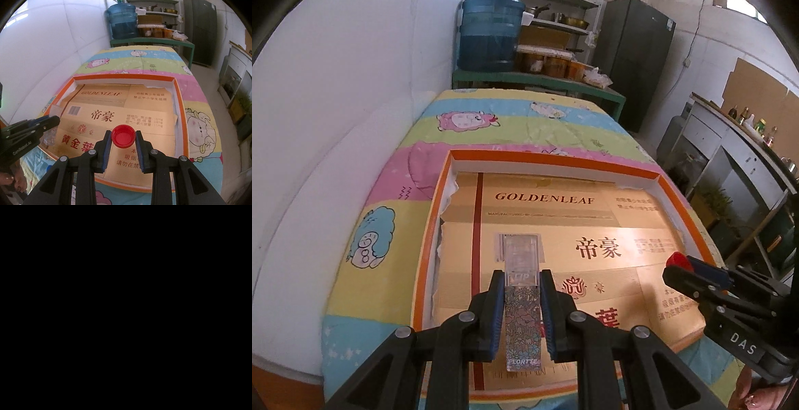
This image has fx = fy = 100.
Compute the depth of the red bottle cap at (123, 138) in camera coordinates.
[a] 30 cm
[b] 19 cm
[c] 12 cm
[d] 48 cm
c
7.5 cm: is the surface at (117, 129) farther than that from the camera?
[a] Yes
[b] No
a
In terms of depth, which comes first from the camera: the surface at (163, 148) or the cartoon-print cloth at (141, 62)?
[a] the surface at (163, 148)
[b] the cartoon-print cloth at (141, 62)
a
